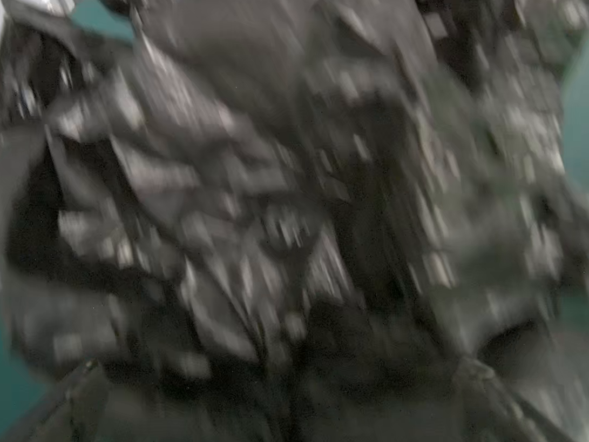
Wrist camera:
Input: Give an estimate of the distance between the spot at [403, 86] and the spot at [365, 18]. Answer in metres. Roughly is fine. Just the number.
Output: 0.02
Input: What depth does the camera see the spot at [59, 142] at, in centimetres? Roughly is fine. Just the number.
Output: 13
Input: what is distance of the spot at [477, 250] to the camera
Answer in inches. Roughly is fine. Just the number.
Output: 5
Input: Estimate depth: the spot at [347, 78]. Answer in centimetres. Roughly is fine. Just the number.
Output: 11
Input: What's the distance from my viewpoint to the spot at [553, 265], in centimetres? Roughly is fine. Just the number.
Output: 13
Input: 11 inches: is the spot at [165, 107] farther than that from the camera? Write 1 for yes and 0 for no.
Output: 0
